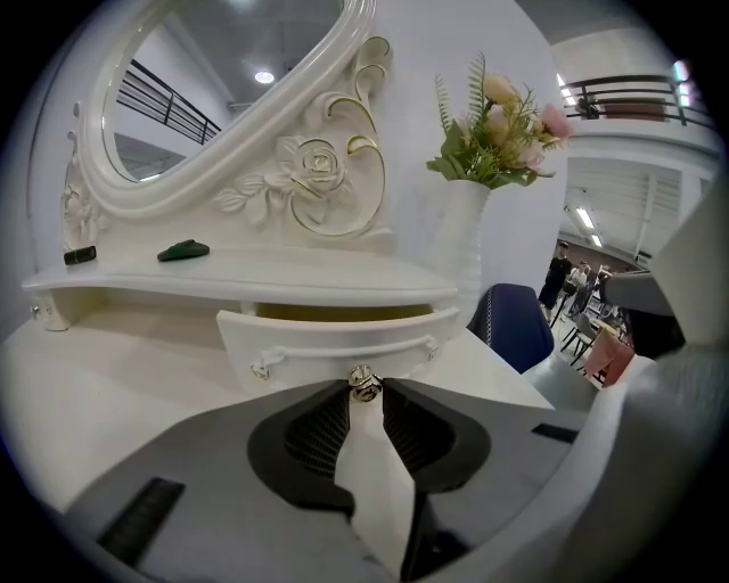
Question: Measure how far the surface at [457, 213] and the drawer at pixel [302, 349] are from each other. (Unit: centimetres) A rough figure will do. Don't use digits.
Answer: Twenty-one centimetres.

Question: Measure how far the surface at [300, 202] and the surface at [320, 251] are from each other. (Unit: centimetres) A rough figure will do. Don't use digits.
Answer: Six centimetres.

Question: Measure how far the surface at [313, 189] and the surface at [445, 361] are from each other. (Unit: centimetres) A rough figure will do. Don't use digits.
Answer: Twenty-five centimetres.

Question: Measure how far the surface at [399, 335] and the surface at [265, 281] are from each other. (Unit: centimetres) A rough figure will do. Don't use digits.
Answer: Nine centimetres.

